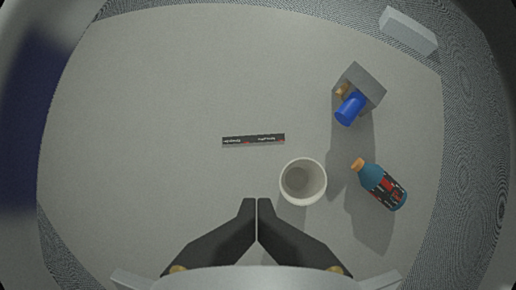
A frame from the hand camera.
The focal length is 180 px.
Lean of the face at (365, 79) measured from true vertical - 90 degrees
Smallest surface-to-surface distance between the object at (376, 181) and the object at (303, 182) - 85 mm
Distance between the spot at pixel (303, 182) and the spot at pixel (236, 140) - 173 mm
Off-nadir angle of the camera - 9 degrees
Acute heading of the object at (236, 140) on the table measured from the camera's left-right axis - 3 degrees
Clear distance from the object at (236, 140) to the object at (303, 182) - 57 mm
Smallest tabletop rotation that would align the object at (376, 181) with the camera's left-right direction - 38 degrees
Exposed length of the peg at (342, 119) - 65 mm
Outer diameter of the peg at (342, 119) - 41 mm
